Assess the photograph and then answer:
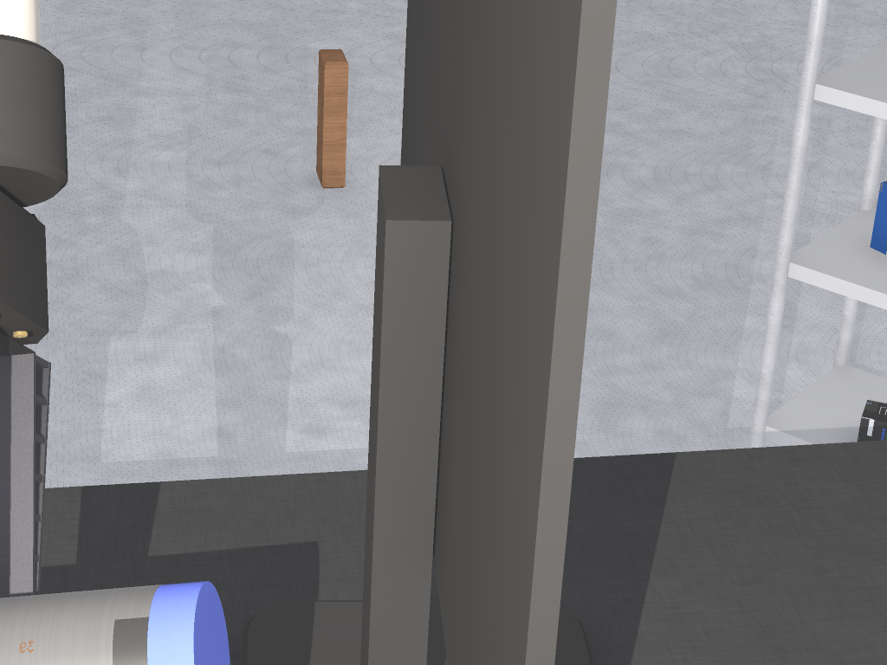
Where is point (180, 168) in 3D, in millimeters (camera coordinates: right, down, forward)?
(-507, -317, 3694)

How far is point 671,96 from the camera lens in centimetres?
420.1

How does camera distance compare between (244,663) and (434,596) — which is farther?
(434,596)

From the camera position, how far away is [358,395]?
9.597ft

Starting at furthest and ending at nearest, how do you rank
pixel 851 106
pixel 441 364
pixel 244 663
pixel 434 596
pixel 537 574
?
pixel 851 106 > pixel 434 596 > pixel 244 663 > pixel 441 364 > pixel 537 574

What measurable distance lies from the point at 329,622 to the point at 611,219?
2.677m

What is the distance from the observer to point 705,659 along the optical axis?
0.956m

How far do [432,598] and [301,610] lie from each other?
0.073 meters

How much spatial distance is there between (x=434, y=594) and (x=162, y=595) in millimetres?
386

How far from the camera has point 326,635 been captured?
94.1 cm

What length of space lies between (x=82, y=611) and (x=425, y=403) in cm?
19.1

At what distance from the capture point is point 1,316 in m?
0.657

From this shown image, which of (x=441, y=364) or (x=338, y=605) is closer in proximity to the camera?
(x=441, y=364)

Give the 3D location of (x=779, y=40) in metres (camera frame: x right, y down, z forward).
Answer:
(0.805, -0.702, 4.596)

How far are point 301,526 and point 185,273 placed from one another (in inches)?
89.49

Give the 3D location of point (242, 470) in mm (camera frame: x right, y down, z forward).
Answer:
(-285, 196, 2712)

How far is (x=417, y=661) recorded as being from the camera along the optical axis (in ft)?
2.690

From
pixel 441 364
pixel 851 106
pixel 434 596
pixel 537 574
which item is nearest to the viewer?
pixel 537 574

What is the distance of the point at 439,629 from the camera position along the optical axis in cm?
95.0

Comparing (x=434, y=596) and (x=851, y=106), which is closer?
(x=434, y=596)

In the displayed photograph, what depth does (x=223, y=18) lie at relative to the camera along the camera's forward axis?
4.530 m

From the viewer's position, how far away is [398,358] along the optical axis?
29.61 inches

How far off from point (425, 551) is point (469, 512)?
0.133m
